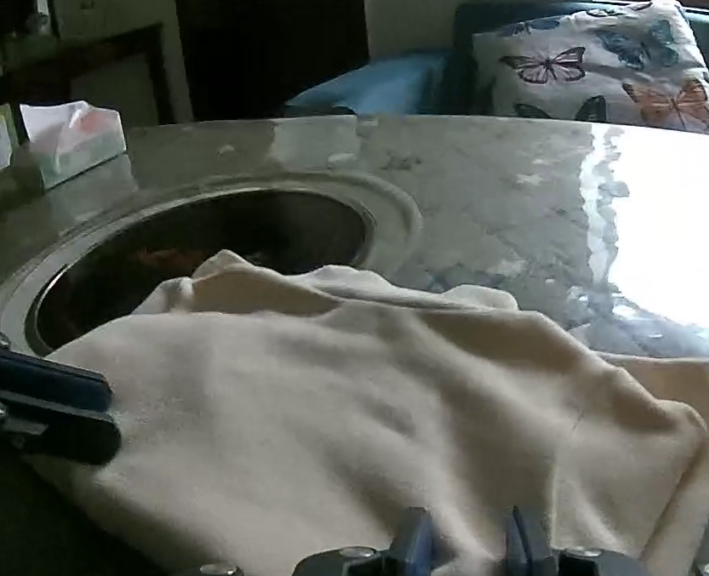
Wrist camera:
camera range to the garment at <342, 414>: 19 cm
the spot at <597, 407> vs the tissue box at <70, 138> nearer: the spot at <597, 407>
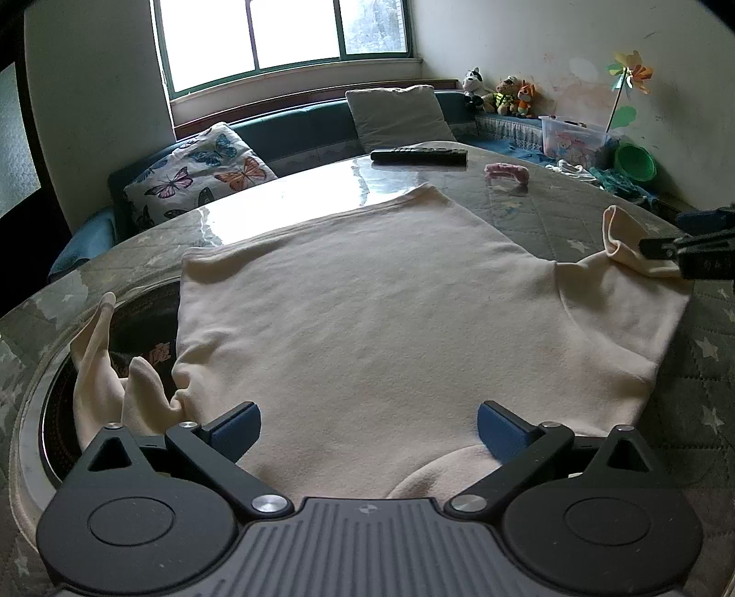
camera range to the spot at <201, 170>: 126 cm
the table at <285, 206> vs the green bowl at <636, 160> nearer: the table
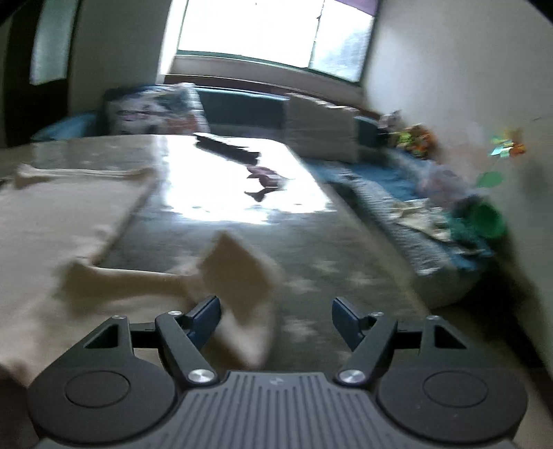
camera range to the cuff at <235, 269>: 17 cm
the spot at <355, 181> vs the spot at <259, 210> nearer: the spot at <259, 210>
